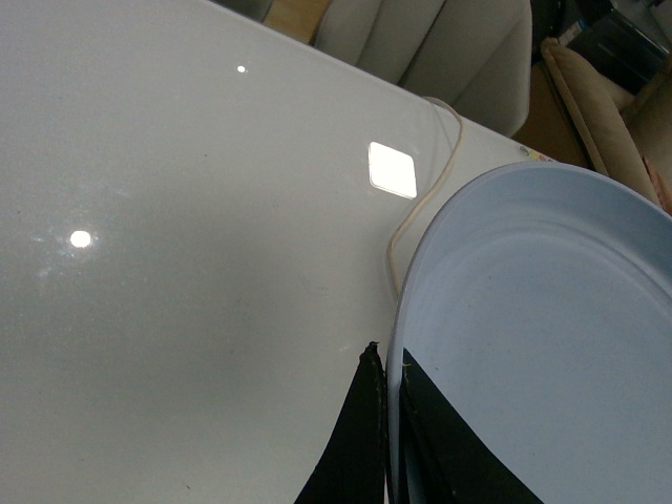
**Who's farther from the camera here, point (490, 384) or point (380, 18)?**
point (380, 18)

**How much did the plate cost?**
I can't tell the plate's price from a photo.

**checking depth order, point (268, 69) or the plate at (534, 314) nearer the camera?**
plate at (534, 314)

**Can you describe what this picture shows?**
Dark gripper fingers hold the rim of a pale plate over a shiny white table, with a thin white cord on the table and seats in the background.

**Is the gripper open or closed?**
The gripper is closed on the rim of a plate.

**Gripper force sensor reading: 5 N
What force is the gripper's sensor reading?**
5 N

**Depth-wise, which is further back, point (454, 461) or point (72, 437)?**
point (72, 437)

